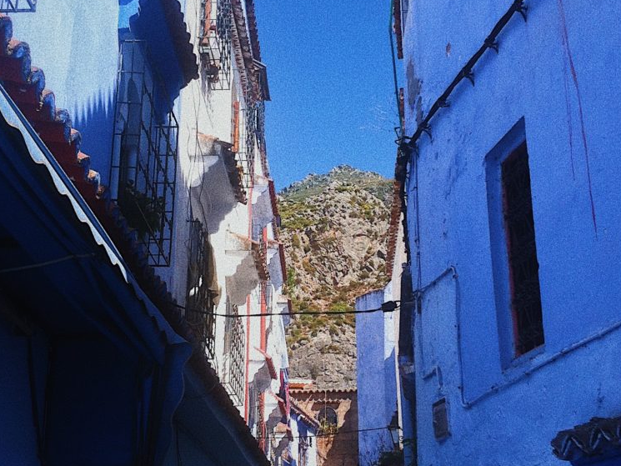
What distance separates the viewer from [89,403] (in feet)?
19.0

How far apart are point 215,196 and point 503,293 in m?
6.34

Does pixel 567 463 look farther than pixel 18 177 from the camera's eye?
Yes

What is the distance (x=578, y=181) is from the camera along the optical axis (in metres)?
6.18

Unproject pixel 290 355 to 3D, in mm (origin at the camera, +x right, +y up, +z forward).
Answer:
(-1175, -7197, 53256)

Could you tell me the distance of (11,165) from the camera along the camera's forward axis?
12.2 feet

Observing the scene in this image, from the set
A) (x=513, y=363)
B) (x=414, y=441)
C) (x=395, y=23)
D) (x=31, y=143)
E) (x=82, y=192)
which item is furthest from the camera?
(x=395, y=23)

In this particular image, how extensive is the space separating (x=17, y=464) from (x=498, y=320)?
13.3 ft

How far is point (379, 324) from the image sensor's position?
25.3 meters

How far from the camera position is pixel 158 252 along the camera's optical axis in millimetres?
9121

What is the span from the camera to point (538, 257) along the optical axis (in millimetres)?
6805

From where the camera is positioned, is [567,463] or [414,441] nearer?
[567,463]

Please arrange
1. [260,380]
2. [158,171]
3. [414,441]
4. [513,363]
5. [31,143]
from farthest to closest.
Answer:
1. [260,380]
2. [414,441]
3. [158,171]
4. [513,363]
5. [31,143]

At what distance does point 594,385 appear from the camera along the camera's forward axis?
5828mm

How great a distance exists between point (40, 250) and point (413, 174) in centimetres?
683

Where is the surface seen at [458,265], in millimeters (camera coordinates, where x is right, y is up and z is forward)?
(1426, -312, 8708)

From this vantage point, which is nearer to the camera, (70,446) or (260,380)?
(70,446)

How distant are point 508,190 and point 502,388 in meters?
1.71

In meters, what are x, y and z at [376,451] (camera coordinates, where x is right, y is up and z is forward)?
(1.66, -5.50, 22.84)

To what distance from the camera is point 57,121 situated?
4765 mm

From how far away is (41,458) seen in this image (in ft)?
18.5

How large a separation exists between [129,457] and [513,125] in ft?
13.2

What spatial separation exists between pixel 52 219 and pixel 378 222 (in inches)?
2508
